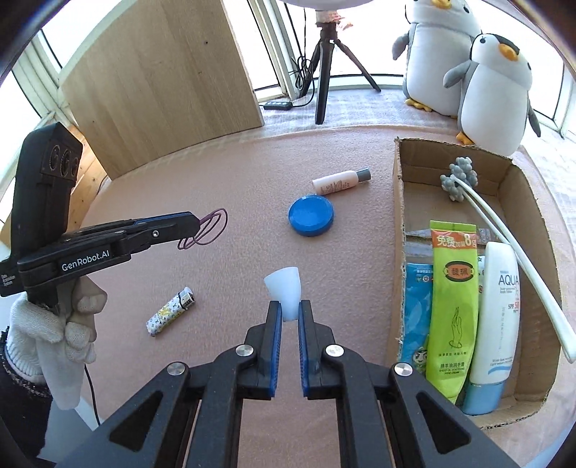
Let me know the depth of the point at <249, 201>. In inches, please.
Estimated at 11.4 in.
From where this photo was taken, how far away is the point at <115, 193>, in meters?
The point at <115, 193> sits about 0.467 m away.
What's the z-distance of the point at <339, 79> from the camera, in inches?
Roughly 15.4 in.
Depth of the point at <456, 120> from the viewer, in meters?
It's roughly 0.276 m from the lens.
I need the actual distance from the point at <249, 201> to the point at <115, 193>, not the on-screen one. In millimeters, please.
478 mm or so.
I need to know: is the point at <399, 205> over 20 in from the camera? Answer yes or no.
no
